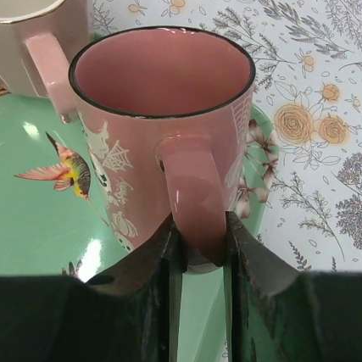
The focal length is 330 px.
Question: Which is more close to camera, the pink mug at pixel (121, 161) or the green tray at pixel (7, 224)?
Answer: pink mug

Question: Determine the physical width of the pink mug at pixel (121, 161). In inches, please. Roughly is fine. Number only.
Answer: 3

